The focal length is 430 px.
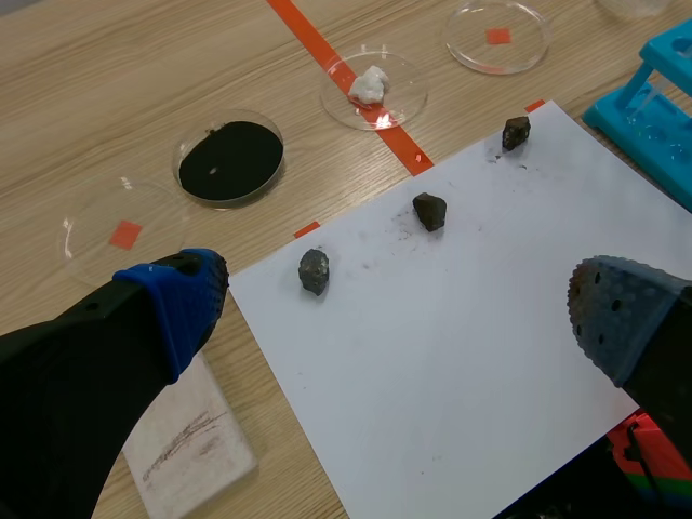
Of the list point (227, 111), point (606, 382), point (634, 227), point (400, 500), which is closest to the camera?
point (400, 500)

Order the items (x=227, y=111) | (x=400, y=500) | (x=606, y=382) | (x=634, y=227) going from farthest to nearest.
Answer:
(x=227, y=111) > (x=634, y=227) > (x=606, y=382) > (x=400, y=500)

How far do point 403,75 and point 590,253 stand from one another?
21.2 cm

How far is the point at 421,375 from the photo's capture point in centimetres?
26.5

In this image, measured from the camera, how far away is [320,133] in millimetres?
347

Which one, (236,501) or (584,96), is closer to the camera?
(236,501)

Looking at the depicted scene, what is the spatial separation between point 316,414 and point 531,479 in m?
0.129

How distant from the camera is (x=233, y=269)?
0.301 meters

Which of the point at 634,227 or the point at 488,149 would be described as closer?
the point at 634,227

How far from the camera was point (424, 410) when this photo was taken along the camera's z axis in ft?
0.842

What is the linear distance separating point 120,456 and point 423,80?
1.175ft

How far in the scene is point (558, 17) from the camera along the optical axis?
0.391 metres

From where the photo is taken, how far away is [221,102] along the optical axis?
14.38 inches

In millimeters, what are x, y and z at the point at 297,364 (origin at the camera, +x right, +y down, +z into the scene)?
(-33, 62, 271)

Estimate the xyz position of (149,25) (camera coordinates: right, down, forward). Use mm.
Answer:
(-195, -236, 410)

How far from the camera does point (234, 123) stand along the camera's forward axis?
35.3 cm

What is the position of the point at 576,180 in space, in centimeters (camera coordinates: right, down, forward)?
(17.0, -6.6, 31.7)

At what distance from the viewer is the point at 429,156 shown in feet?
1.093

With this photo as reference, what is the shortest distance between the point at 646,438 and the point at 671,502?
3.9cm

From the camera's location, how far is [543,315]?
0.277 metres

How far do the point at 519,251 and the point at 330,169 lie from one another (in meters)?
0.153

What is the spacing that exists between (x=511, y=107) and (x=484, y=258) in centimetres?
14.4

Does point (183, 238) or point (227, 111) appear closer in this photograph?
point (183, 238)
